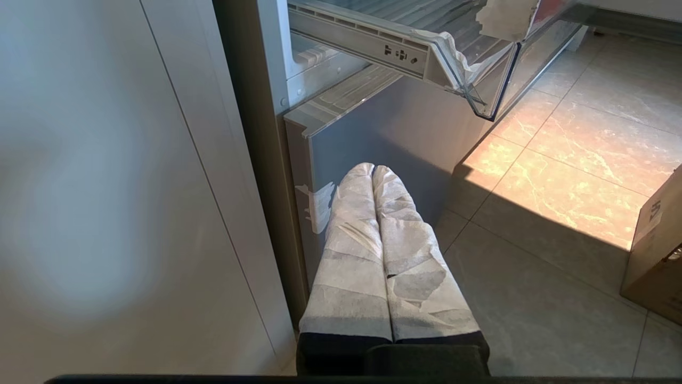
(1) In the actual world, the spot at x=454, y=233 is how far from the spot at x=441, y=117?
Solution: Approx. 68.8 centimeters.
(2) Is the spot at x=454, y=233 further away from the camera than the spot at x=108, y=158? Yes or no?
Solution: Yes.
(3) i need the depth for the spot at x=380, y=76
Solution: Approx. 52.7 centimeters.
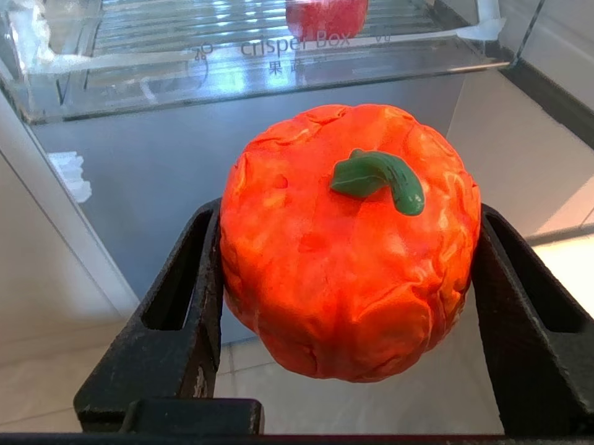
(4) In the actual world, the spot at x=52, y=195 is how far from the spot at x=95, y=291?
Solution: Approx. 28.1 centimeters.
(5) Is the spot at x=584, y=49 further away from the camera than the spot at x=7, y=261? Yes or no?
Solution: No.
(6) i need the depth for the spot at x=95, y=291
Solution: Approx. 88.8 centimeters.
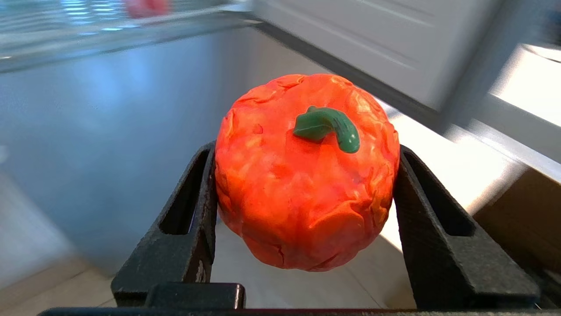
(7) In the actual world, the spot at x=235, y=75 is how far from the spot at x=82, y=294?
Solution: Approx. 89.3 centimeters.
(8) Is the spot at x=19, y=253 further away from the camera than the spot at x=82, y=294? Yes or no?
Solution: No.
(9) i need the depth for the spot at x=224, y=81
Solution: Approx. 77.4 centimeters.
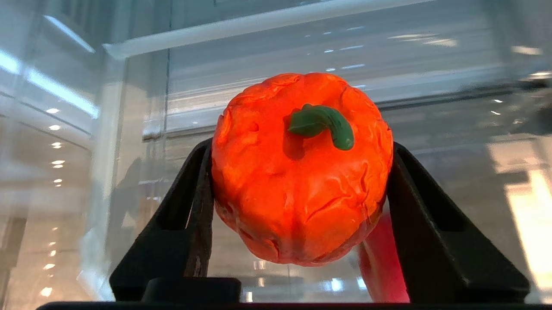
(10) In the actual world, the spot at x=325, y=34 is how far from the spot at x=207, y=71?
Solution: Approx. 14.5 centimeters.
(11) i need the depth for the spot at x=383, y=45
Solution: Approx. 30.7 centimeters.
